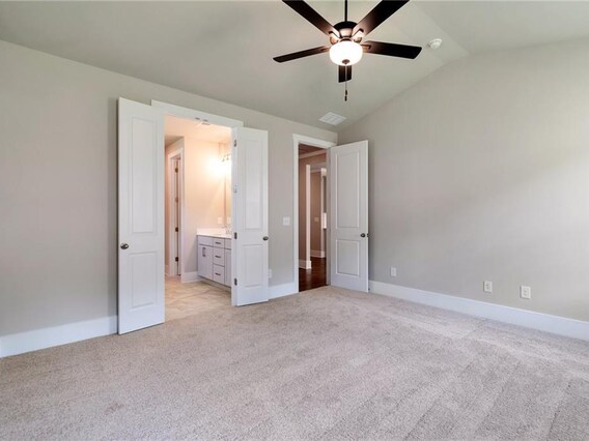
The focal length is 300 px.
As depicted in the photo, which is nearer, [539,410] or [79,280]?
[539,410]

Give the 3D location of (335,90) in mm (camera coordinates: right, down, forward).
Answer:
(566, -1770, 4055)

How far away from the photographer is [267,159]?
4255 mm

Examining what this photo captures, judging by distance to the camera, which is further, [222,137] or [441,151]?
[222,137]

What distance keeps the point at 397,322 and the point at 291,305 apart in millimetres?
1377

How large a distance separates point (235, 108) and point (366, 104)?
1916 millimetres

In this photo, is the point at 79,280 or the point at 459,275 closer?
the point at 79,280

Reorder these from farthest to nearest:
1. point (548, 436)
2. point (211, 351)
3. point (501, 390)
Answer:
point (211, 351)
point (501, 390)
point (548, 436)

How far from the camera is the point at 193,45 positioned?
2957 millimetres

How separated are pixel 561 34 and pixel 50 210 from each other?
5.17m

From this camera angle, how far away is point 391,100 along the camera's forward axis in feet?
14.5

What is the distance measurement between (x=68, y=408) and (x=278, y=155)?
11.7ft

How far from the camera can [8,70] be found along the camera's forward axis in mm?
2675

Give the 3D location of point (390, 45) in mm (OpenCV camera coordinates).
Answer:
(718, -1308, 2197)

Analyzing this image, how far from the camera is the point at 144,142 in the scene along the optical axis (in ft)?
10.7

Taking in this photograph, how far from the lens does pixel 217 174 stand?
6133 mm

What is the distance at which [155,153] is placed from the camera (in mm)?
3324

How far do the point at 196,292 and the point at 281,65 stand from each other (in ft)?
11.6

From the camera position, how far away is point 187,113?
364 cm

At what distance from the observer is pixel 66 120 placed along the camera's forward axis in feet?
9.60

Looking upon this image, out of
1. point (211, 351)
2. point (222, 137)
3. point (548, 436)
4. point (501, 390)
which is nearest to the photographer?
point (548, 436)

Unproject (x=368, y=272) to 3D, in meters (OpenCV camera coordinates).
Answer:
(1.18, 0.83, 4.70)

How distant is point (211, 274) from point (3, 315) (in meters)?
2.86
